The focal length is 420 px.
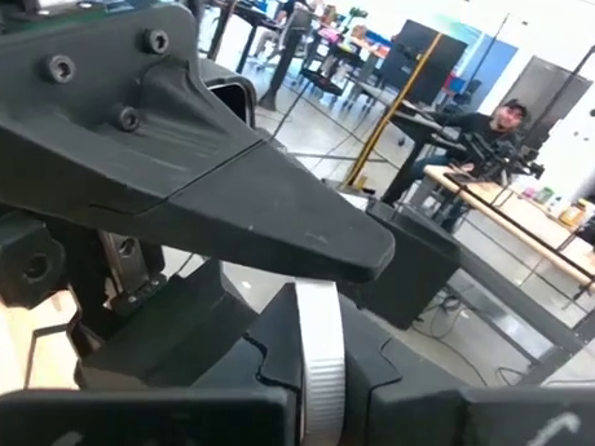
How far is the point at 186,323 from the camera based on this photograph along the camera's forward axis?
13.3 centimetres

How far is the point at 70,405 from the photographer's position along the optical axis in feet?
0.106

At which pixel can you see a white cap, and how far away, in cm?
(317,361), 7.2 cm

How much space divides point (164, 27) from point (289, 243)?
2.33 inches

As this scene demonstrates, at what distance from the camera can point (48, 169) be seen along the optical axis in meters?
0.072

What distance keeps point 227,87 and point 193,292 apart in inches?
3.08

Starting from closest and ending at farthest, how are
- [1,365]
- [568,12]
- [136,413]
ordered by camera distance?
1. [136,413]
2. [1,365]
3. [568,12]

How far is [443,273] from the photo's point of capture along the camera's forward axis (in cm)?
140.4

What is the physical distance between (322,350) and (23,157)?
0.063 m

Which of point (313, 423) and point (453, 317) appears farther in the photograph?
point (453, 317)

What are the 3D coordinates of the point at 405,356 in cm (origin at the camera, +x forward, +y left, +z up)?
(6.8, -1.7, -2.1)

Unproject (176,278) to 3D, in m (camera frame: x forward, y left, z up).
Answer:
(0.152, 0.045, -0.021)

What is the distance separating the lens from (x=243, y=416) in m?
0.034

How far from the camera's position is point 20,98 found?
0.235ft

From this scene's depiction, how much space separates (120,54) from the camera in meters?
0.086

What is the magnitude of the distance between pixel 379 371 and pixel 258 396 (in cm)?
3.3

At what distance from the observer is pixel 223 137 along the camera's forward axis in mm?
93

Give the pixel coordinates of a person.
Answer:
(494,122)

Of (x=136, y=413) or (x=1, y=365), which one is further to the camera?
(x=1, y=365)
